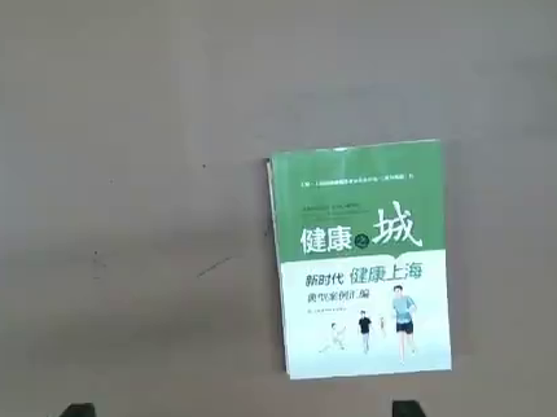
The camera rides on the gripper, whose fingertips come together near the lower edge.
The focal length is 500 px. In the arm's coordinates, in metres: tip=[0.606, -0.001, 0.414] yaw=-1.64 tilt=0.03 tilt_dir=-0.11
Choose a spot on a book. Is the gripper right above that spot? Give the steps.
Book: at (356, 210)
Going straight down, the gripper lands at: (269, 248)
Gap right in the image ~ 0.090 m
Gap up in the image ~ 0.043 m
Image right, in the arm's axes = (cos(yaw), sin(yaw)) = (cos(-1.64), sin(-1.64)) = (-0.069, -0.998)
Image up, in the arm's axes = (-sin(yaw), cos(yaw)) = (0.998, -0.069)
Move = gap right * image right + gap up * image up = 0.090 * (-0.069, -0.998) + 0.043 * (0.998, -0.069) = (0.037, -0.093) m
Goal = tip + move = (0.606, -0.001) + (0.037, -0.093) = (0.643, -0.094) m
Distance to move = sqrt(0.037**2 + (-0.093)**2) = 0.100 m
Lined up (within 0.02 m)? 0.100 >= 0.02, so no
